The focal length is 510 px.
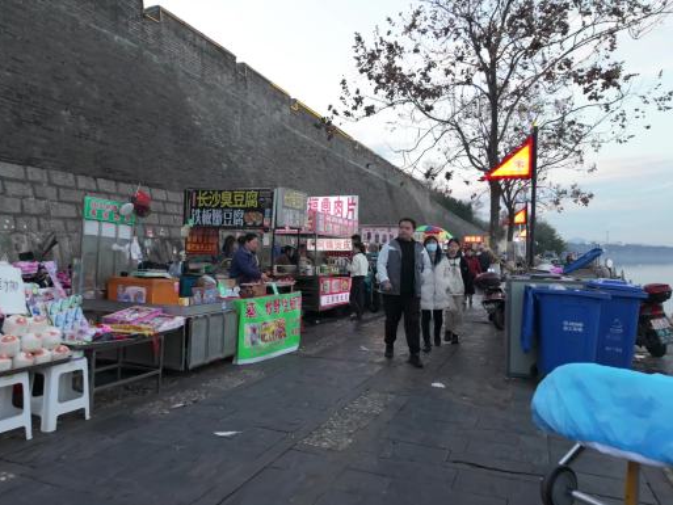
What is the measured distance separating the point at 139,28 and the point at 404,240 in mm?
10245

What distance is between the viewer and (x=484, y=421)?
4.82 metres

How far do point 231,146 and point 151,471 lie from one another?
1449 cm

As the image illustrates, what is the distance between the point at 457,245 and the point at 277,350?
4.03m

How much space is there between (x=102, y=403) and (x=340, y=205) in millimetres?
12332

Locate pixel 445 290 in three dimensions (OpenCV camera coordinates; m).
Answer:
(1.72, 0.60, 8.10)

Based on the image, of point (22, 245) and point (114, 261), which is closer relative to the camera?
point (114, 261)

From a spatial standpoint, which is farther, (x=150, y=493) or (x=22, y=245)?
(x=22, y=245)

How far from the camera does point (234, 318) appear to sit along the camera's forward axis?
22.1 ft

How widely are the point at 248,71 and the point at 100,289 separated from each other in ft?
44.3

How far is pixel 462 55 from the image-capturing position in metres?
13.6

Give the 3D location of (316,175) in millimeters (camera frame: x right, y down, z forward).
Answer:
(-991, -3814, 24934)

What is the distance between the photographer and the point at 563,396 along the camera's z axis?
8.45 feet

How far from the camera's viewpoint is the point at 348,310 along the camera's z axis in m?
13.2

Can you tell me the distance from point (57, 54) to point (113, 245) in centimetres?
566

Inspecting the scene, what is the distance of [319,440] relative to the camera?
13.8ft

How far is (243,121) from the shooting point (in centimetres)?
1801

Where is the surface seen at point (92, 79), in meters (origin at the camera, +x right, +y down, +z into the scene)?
(-5.50, -3.90, 11.15)

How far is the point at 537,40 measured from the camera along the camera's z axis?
12041mm

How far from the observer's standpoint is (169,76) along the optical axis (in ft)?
46.3

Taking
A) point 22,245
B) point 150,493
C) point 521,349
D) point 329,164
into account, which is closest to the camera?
point 150,493

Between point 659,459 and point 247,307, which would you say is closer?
point 659,459

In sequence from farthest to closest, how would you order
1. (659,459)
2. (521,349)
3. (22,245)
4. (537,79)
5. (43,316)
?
(537,79), (22,245), (521,349), (43,316), (659,459)
